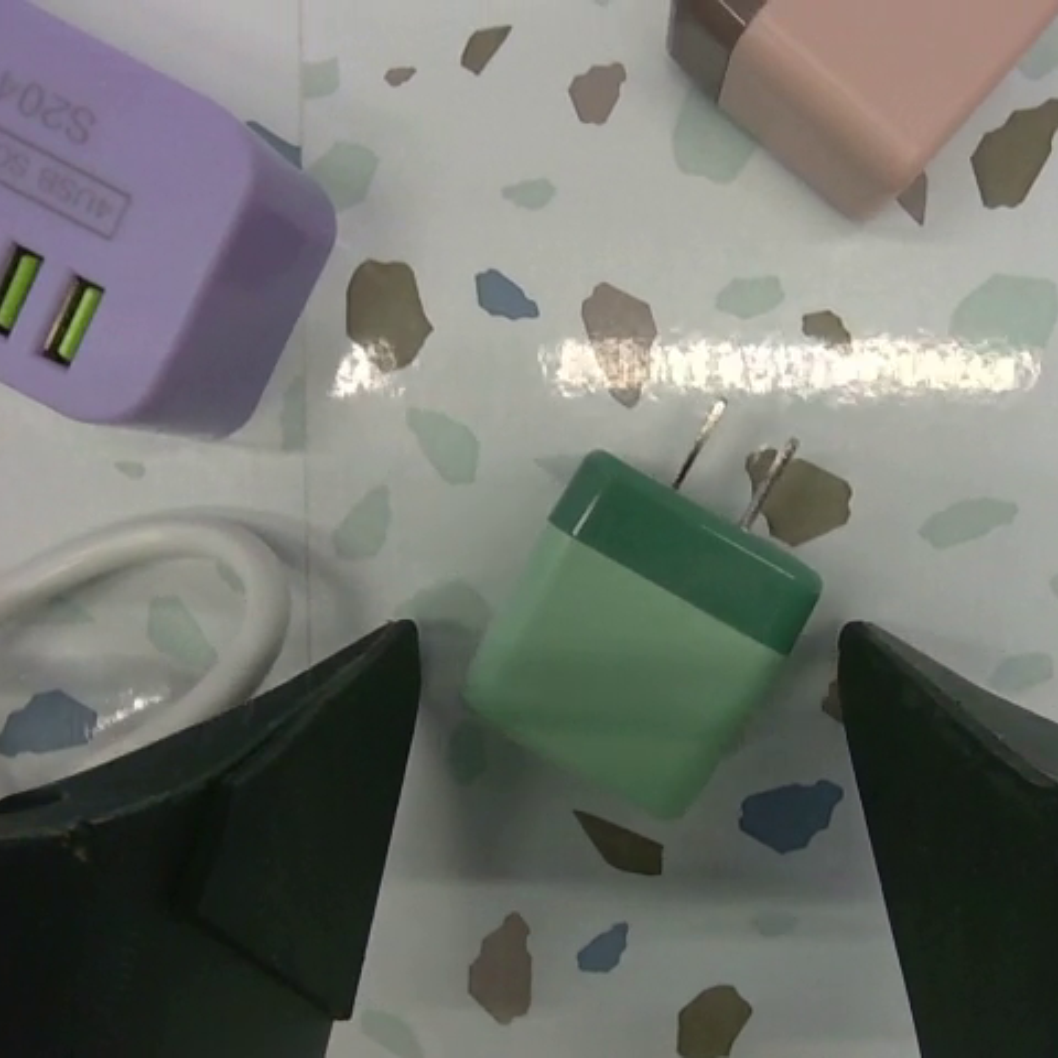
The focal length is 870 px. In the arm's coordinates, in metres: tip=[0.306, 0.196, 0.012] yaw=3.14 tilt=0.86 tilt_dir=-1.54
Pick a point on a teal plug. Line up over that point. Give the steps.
Teal plug: pixel (653, 618)
Going straight down, the gripper lands at: (626, 646)
Error right in the image ≈ 0.005 m
Error up in the image ≈ 0.007 m
Image right, in the arm's axes = (cos(yaw), sin(yaw)) = (cos(3.14), sin(3.14)) = (-1.000, 0.002)
Image up, in the arm's axes = (-sin(yaw), cos(yaw)) = (-0.002, -1.000)
Move = error right · image right + error up · image up = 0.005 · (-1.000, 0.002) + 0.007 · (-0.002, -1.000) = (-0.005, -0.007) m
Goal = tip + move = (0.306, 0.196) + (-0.005, -0.007) = (0.301, 0.189) m
Distance to move = √((-0.005)² + (-0.007)²) = 0.009 m
Lined up before moving (within 0.02 m)? 0.009 < 0.02, so yes
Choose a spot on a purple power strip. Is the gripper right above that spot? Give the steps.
Purple power strip: pixel (120, 258)
Going straight down, the gripper lands at: (626, 646)
Error right in the image ≈ -0.069 m
Error up in the image ≈ 0.057 m
Image right, in the arm's axes = (cos(yaw), sin(yaw)) = (cos(3.14), sin(3.14)) = (-1.000, 0.002)
Image up, in the arm's axes = (-sin(yaw), cos(yaw)) = (-0.002, -1.000)
Move = error right · image right + error up · image up = -0.069 · (-1.000, 0.002) + 0.057 · (-0.002, -1.000) = (0.069, -0.057) m
Goal = tip + move = (0.306, 0.196) + (0.069, -0.057) = (0.375, 0.139) m
Distance to move = √(0.069² + (-0.057)²) = 0.089 m
Lined up (within 0.02 m)? 0.089 ≥ 0.02, so no
